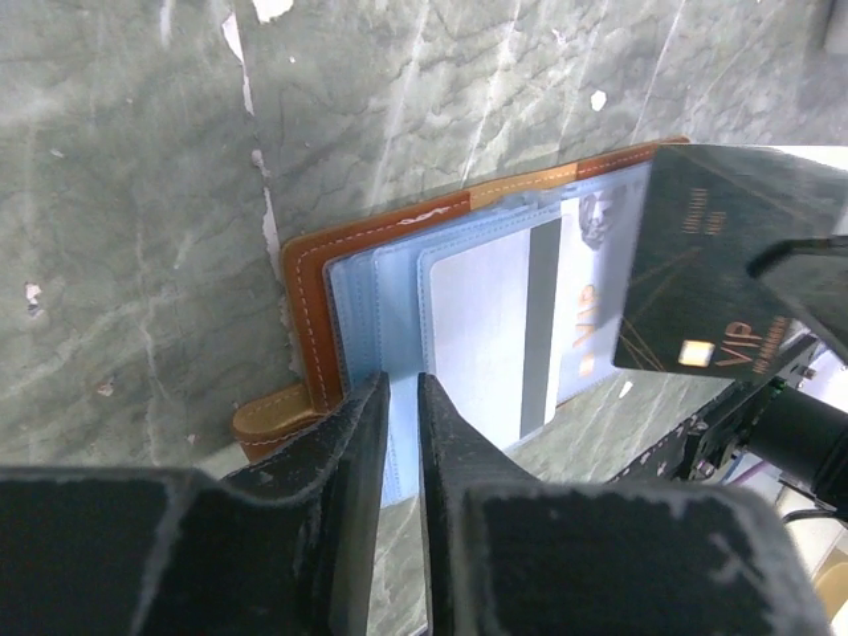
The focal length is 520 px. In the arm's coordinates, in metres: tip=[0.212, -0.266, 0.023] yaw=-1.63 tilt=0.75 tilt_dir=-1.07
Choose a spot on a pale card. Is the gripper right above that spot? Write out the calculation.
Pale card: at (485, 339)
Spot straight below the gripper: (411, 374)
Error right in the image ≈ 0.026 m
Error up in the image ≈ 0.006 m
Image right, in the arm's axes = (cos(yaw), sin(yaw)) = (cos(-1.63), sin(-1.63)) = (-0.059, -0.998)
Image up, in the arm's axes = (-sin(yaw), cos(yaw)) = (0.998, -0.059)
Move = error right * image right + error up * image up = 0.026 * (-0.059, -0.998) + 0.006 * (0.998, -0.059) = (0.004, -0.026) m
Target = tip + move = (0.212, -0.266) + (0.004, -0.026) = (0.216, -0.292) m
Length of the move = sqrt(0.004^2 + (-0.026)^2) = 0.026 m
Lined up (within 0.02 m)? 0.026 >= 0.02, so no
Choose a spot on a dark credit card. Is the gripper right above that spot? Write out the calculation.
Dark credit card: at (722, 260)
Spot straight below the gripper: (411, 374)
Error right in the image ≈ 0.090 m
Error up in the image ≈ 0.027 m
Image right, in the arm's axes = (cos(yaw), sin(yaw)) = (cos(-1.63), sin(-1.63)) = (-0.059, -0.998)
Image up, in the arm's axes = (-sin(yaw), cos(yaw)) = (0.998, -0.059)
Move = error right * image right + error up * image up = 0.090 * (-0.059, -0.998) + 0.027 * (0.998, -0.059) = (0.022, -0.091) m
Target = tip + move = (0.212, -0.266) + (0.022, -0.091) = (0.234, -0.357) m
Length of the move = sqrt(0.022^2 + (-0.091)^2) = 0.094 m
Lined up (within 0.02 m)? 0.094 >= 0.02, so no
